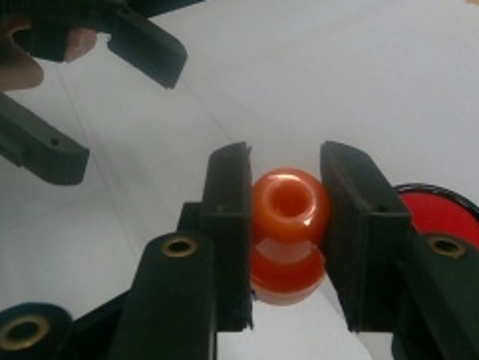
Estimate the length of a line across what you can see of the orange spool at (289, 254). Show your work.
Physical span ~ 3.0 cm
Endpoints: (288, 303), (292, 170)
Span in the image = sqrt((292 - 288)**2 + (303 - 170)**2) = 133 px
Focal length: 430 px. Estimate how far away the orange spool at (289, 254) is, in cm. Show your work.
Depth = focal length * physical span / span in the image = 430 * 3.0 / 133 = 9.7 cm
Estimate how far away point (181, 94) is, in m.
0.36
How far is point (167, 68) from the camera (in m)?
0.21
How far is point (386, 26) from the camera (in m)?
0.41
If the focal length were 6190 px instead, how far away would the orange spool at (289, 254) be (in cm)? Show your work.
Depth = focal length * physical span / span in the image = 6190 * 3.0 / 133 = 139.6 cm
